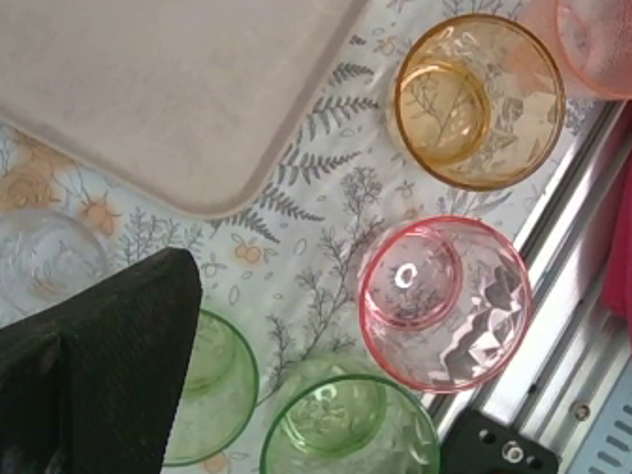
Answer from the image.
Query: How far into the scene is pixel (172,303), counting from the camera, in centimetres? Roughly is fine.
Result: Roughly 14 centimetres from the viewpoint.
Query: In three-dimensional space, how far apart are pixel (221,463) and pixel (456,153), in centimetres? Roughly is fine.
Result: Approximately 22 centimetres.
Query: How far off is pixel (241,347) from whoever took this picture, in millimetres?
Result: Looks like 370 millimetres.
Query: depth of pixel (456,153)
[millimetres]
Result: Pixel (456,153) sits about 421 millimetres away.
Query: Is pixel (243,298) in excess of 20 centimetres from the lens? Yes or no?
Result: yes
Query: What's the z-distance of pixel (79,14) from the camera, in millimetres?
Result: Estimated at 399 millimetres.
